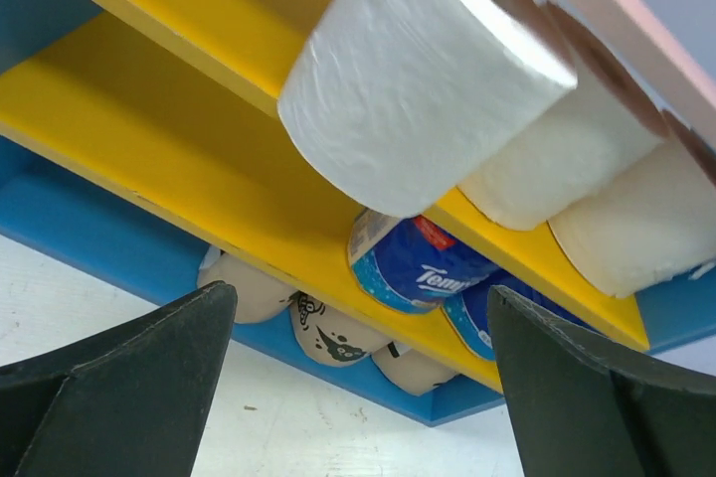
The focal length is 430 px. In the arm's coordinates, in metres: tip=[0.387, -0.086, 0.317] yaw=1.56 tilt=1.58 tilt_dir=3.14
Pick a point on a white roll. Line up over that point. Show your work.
White roll: pixel (424, 77)
Spot straight below the gripper: (205, 418)
Gap right in the image ≈ -0.003 m
Gap up in the image ≈ 0.075 m
Image right, in the arm's axes = (cos(yaw), sin(yaw)) = (cos(1.56), sin(1.56)) = (0.011, 1.000)
Image up, in the arm's axes = (-sin(yaw), cos(yaw)) = (-1.000, 0.011)
Move = gap right · image right + gap up · image up = -0.003 · (0.011, 1.000) + 0.075 · (-1.000, 0.011) = (-0.075, -0.002) m
New position = tip + move = (0.387, -0.086) + (-0.075, -0.002) = (0.312, -0.088) m
Length of the move = √((-0.075)² + (-0.002)²) = 0.075 m
Already lined up (within 0.02 m)? 0.075 ≥ 0.02, so no
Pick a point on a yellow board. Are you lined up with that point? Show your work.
Yellow board: pixel (104, 104)
Spot straight below the gripper: (205, 418)
Gap right in the image ≈ -0.133 m
Gap up in the image ≈ 0.198 m
Image right, in the arm's axes = (cos(yaw), sin(yaw)) = (cos(1.56), sin(1.56)) = (0.011, 1.000)
Image up, in the arm's axes = (-sin(yaw), cos(yaw)) = (-1.000, 0.011)
Move = gap right · image right + gap up · image up = -0.133 · (0.011, 1.000) + 0.198 · (-1.000, 0.011) = (-0.199, -0.131) m
New position = tip + move = (0.387, -0.086) + (-0.199, -0.131) = (0.188, -0.217) m
Length of the move = √((-0.199)² + (-0.131)²) = 0.238 m
Lined up (within 0.02 m)? 0.238 ≥ 0.02, so no
